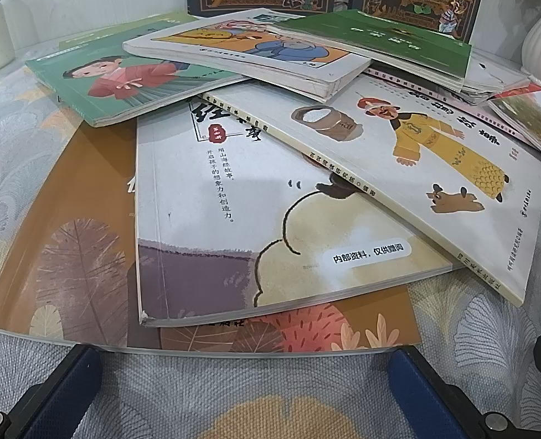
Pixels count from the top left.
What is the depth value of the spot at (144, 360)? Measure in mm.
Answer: It's 98 mm away.
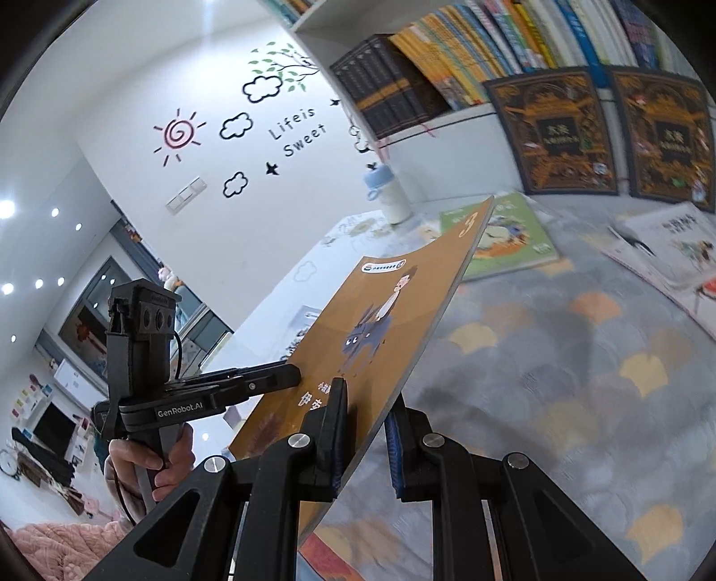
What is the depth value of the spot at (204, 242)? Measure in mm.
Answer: It's 1344 mm away.
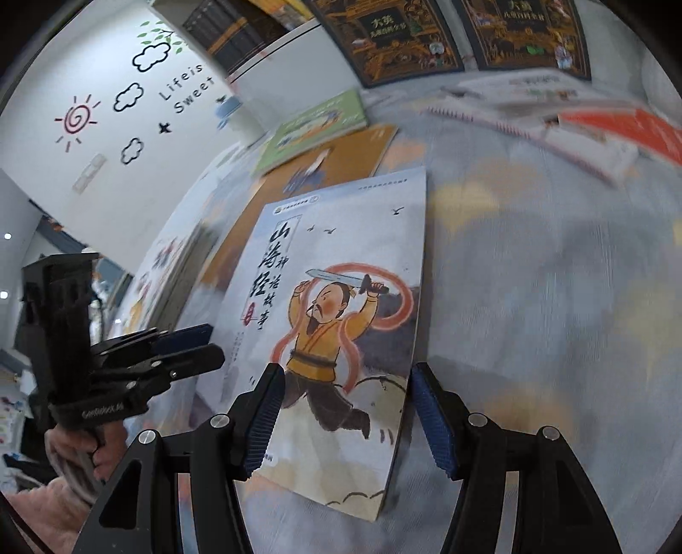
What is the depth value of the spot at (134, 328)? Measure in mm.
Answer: It's 274 mm away.
